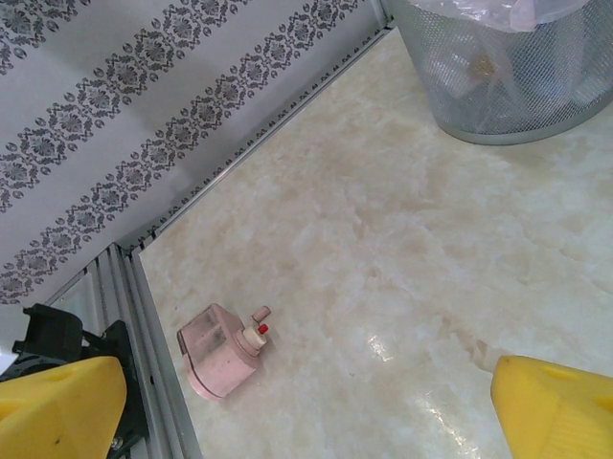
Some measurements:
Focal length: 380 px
closer to camera: point <512, 323> or point <109, 316>?
Options: point <109, 316> | point <512, 323>
point <512, 323>
Does the bin at <508, 81> lie beyond 70 cm of the camera?
Options: Yes | No
No
How far does point <197, 171> lie from the point of view of this shot?
Options: 43.6 cm | 75.4 cm
75.4 cm
Need depth of point <37, 137> from the camera.
Options: 10.3 cm | 33.0 cm | 18.4 cm | 59.2 cm
59.2 cm
